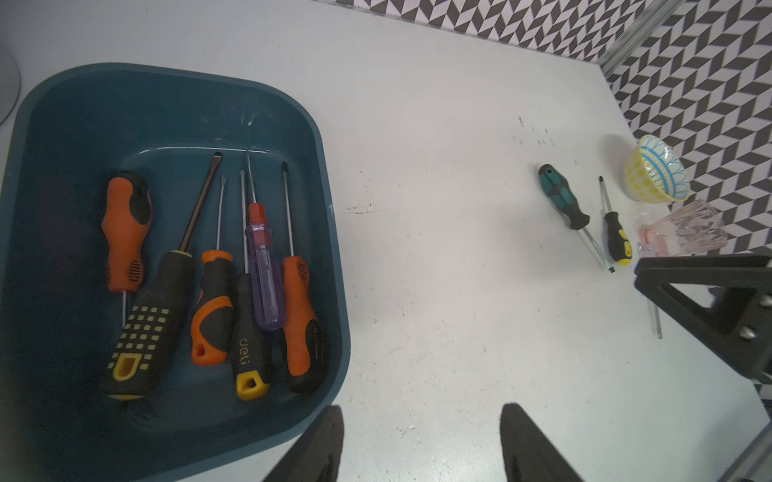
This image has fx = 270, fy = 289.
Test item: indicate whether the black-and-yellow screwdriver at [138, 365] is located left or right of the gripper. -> It's left for the black-and-yellow screwdriver at [138, 365].
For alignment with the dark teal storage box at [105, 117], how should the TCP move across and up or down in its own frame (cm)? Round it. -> To center the dark teal storage box at [105, 117] on the tool axis, the gripper moves 22 centimetres left and 8 centimetres up.
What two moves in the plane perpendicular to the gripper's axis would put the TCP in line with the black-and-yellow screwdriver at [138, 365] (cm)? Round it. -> To line the gripper up with the black-and-yellow screwdriver at [138, 365] in its own frame, it should move 17 centimetres left and 5 centimetres down.
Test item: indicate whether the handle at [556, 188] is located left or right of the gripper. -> Right, I think.
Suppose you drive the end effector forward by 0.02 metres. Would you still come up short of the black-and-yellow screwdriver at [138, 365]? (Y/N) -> Y
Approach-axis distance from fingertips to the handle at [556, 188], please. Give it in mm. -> 321 millimetres forward.
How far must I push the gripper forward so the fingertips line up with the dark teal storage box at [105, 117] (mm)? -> Around 153 millimetres to go.
